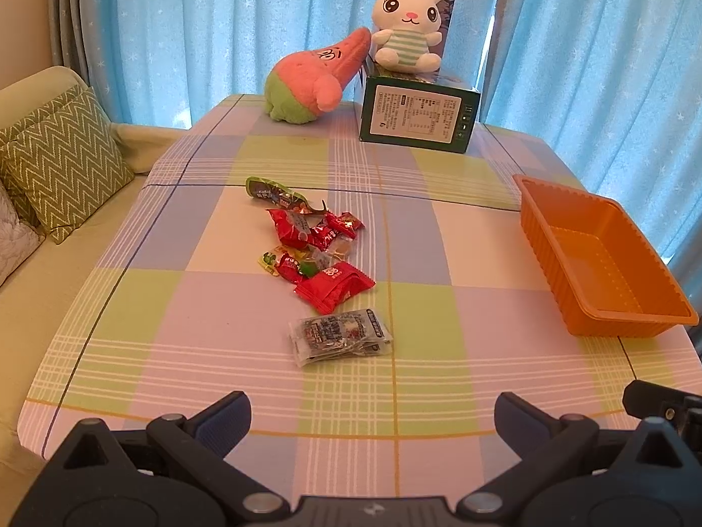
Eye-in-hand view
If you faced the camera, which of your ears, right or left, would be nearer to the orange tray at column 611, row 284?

left

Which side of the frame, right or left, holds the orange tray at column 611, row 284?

right

